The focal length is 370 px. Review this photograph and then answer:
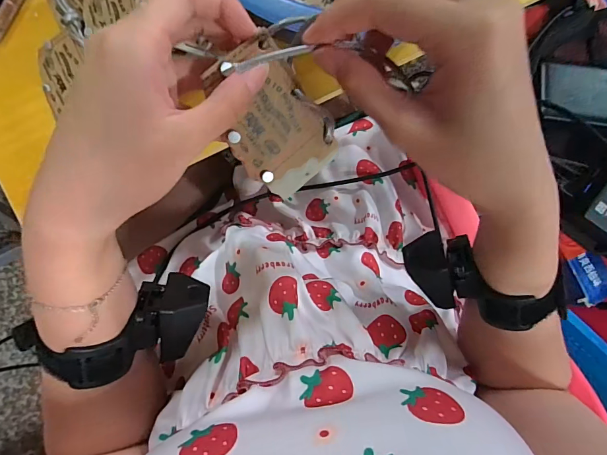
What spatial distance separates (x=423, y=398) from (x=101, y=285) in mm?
185

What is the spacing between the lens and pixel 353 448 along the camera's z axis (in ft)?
0.57

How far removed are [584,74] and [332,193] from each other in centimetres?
30.8

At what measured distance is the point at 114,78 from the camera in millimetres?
162

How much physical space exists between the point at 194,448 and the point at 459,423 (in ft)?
0.44

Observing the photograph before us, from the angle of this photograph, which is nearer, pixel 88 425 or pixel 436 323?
pixel 88 425

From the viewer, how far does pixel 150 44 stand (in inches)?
6.42

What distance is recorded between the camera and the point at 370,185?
41.6cm

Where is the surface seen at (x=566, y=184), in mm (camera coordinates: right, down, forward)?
(287, -46, 383)

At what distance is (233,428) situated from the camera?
0.670ft

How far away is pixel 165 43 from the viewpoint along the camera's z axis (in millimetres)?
171

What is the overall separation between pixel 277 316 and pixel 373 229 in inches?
6.52

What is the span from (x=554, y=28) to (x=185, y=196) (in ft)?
1.50

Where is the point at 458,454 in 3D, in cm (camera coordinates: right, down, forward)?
(7.1, 10.4, 16.6)

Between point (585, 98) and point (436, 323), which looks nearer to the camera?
point (436, 323)

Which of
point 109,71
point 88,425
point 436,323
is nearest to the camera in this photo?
point 109,71

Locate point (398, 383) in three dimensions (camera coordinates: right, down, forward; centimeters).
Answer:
(5.6, 9.0, 21.1)

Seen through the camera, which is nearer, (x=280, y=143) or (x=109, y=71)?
(x=109, y=71)

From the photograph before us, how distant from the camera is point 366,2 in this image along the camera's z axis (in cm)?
14.4

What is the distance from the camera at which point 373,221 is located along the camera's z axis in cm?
39.6

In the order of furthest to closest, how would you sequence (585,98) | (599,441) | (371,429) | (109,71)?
(585,98)
(599,441)
(371,429)
(109,71)

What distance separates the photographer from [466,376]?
0.922ft
